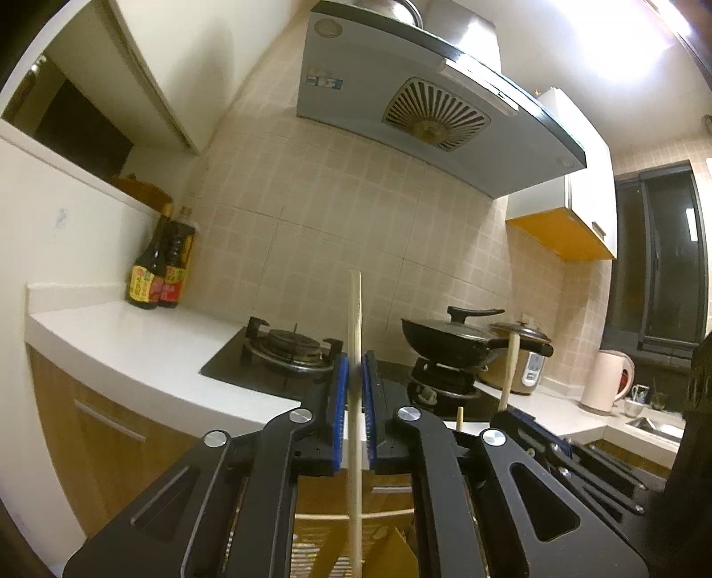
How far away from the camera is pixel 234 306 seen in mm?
825

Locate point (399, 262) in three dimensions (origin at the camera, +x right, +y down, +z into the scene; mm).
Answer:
(150, -114, 953)

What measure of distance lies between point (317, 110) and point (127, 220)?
2.317 feet

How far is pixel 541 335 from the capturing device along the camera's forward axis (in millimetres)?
803

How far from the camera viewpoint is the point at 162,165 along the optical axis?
70.4cm

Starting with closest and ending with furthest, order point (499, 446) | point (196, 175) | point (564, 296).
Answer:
point (499, 446), point (196, 175), point (564, 296)

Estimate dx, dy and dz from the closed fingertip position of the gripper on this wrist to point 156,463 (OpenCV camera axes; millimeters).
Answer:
(-290, 210, 128)

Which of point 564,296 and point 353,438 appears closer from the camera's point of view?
point 353,438

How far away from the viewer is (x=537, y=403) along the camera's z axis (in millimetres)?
706

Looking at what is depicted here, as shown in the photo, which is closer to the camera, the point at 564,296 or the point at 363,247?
the point at 363,247

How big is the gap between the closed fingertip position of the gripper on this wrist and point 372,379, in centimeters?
3.1

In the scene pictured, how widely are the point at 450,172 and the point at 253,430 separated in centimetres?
108.2

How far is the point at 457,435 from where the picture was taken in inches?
2.87

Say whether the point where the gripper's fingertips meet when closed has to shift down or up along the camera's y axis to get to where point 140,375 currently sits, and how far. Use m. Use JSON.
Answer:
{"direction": "down", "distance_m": 0.069}

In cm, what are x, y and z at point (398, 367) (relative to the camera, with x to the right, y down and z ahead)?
(12.9, 22.2, 81.5)

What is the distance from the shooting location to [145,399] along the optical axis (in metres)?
0.248

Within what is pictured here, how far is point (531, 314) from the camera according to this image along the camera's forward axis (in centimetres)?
113.0

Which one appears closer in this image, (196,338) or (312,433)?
(312,433)

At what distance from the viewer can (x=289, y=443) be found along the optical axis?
66 mm

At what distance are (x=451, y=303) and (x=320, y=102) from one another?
0.874 metres

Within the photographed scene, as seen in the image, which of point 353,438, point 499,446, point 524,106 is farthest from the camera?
point 524,106

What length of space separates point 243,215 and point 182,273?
0.277 m

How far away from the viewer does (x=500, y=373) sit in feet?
2.808

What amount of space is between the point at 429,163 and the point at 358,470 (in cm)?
108.7

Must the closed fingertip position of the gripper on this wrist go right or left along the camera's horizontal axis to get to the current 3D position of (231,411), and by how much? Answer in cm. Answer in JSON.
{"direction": "left", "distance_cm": 15.2}

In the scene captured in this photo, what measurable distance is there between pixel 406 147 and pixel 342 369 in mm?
1010

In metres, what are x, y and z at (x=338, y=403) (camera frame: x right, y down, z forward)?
(-0.006, 0.037, 0.088)
